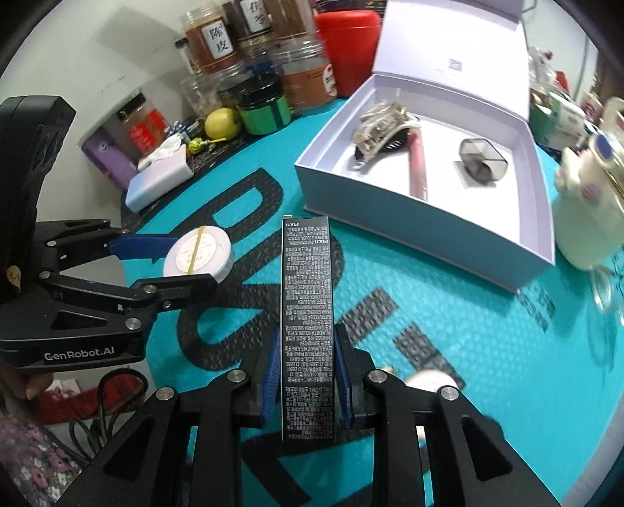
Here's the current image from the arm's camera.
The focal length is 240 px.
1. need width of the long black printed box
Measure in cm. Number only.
2.4
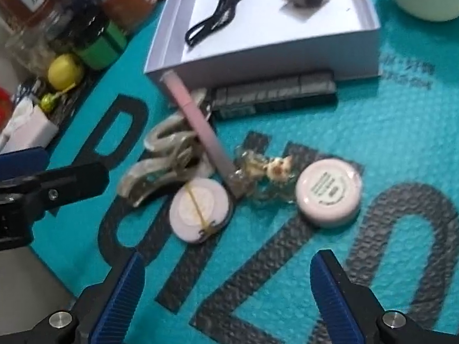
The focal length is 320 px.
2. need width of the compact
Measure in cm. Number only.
5.6
